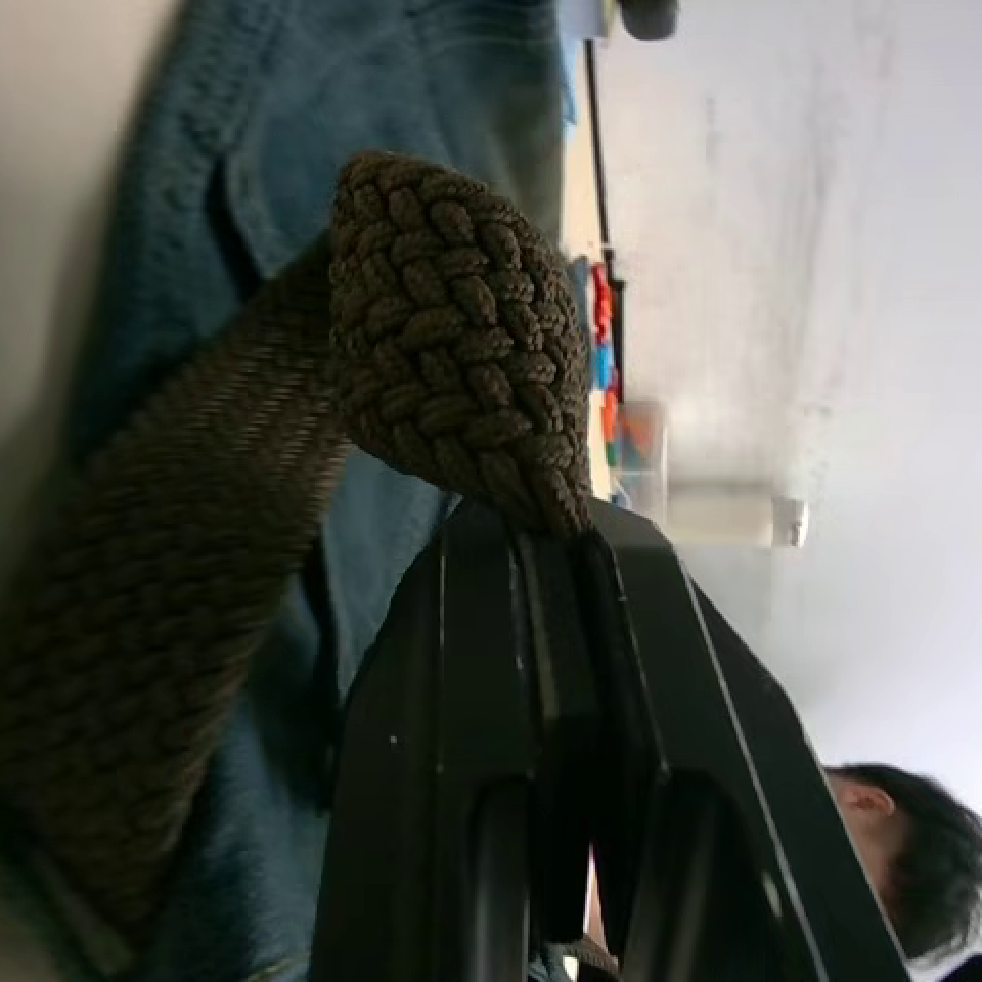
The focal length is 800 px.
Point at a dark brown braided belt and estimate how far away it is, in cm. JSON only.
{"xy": [420, 338], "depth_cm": 8.0}
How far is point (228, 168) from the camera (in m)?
0.138
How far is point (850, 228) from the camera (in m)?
0.725
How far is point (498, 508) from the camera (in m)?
0.079
